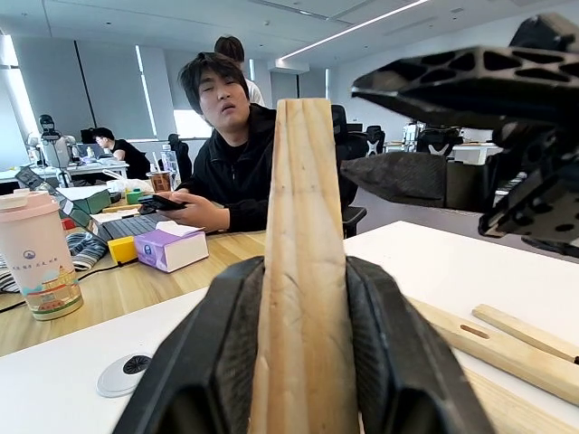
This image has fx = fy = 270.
> Give me the range from the camera to point 191,185. Use metres. Leave out the unit.
0.959
> What is the distance between point 71,334 and the short wooden crossbar @ 303,227, measured point to point? Use metres. Leave out the unit.
0.411
> Report the depth value at point 383,182. Use metres. Leave out the unit.
0.142
> How far is point 185,254 from me, looking through this camera? Use metres. Leave out the unit.
0.567
> Find the distance between point 314,130 and the camera. Use metres. Leave out the unit.
0.114
> Please report the distance between the lens and the short wooden crossbar @ 303,227. Use metres. Leave out the unit.
0.095
> Point 309,301 is less than 0.06 m from camera, true?
no
> i need the depth for point 547,353
Use metres. Leave out the unit.
0.287
